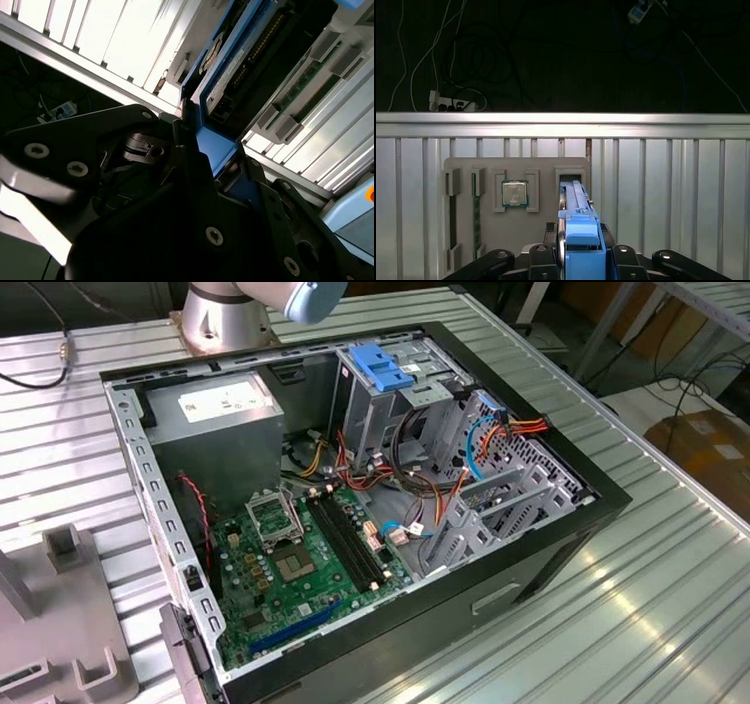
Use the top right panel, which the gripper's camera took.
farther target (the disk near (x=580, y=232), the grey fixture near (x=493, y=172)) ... grey fixture
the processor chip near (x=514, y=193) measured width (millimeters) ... 35
